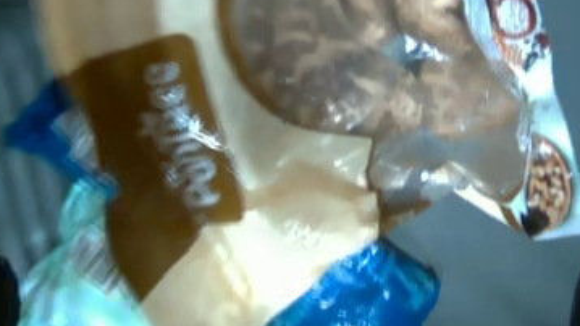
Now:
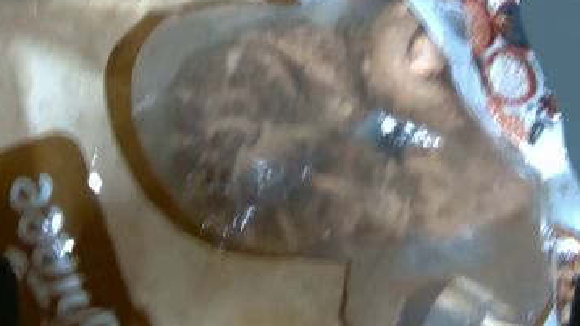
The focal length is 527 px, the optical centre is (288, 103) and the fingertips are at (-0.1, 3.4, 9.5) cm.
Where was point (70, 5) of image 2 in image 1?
out of view
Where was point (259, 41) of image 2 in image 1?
out of view
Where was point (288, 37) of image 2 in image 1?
out of view
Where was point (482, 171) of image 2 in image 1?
[481, 87]
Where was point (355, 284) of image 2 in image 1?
[378, 154]
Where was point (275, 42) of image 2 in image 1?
out of view
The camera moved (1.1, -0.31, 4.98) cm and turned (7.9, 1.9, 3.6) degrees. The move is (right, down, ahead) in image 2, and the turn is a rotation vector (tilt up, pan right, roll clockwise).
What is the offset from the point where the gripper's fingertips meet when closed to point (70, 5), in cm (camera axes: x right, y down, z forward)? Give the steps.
Match in image 1: out of view, so can't triangulate
Estimated depth ≈ 13.2 cm
Right of the camera = (x - centre x) × depth / focal length = (70 - 288) × 13.2 / 527 = -5.5 cm
Down from the camera = (y - centre y) × depth / focal length = (5 - 103) × 13.2 / 527 = -2.5 cm
From the fingertips = (right, down, depth) - fingertips = (-5.5, -2.5, 13.2) - (-0.1, 3.4, 9.5) = (-5.4, -5.9, 3.7) cm
Between the fingers? no
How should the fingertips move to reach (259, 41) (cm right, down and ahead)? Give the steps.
Match in image 1: out of view, so can't triangulate
Estimated depth ≈ 14.6 cm
Right of the camera = (x - centre x) × depth / focal length = (259 - 288) × 14.6 / 527 = -0.8 cm
Down from the camera = (y - centre y) × depth / focal length = (41 - 103) × 14.6 / 527 = -1.7 cm
From the fingertips = (right, down, depth) - fingertips = (-0.8, -1.7, 14.6) - (-0.1, 3.4, 9.5) = (-0.7, -5.1, 5.1) cm
Between the fingers? no
